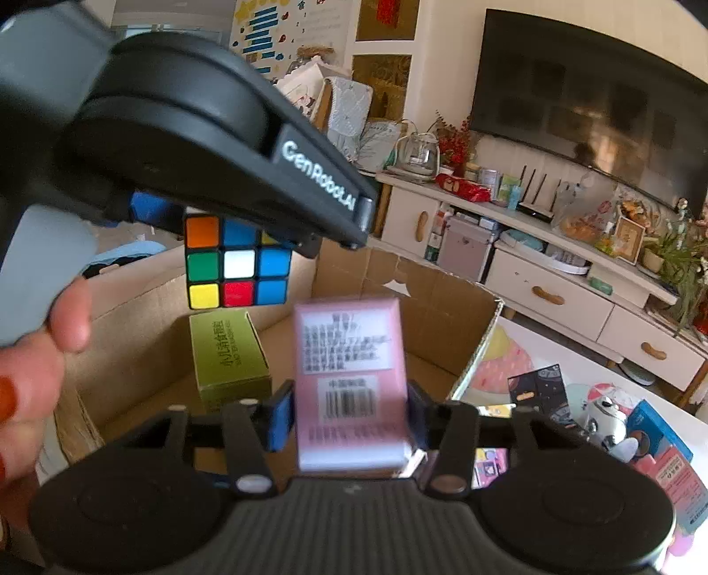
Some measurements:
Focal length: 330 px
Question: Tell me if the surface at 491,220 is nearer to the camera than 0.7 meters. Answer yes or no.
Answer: No

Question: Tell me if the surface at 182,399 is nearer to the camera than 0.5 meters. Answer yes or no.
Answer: Yes

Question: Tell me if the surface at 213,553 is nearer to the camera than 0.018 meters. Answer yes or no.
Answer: No

